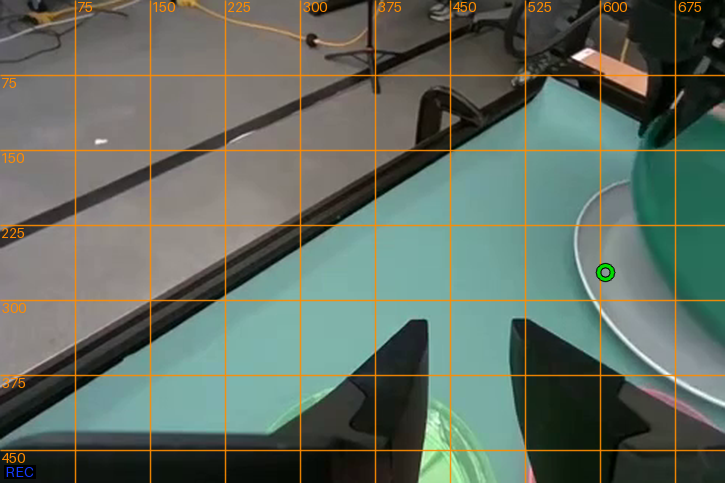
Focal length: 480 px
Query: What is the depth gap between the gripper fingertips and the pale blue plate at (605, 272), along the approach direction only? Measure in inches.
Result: 11.4 inches forward.
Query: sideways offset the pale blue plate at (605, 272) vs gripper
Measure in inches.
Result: 5.9 inches right to line up with the pale blue plate at (605, 272).
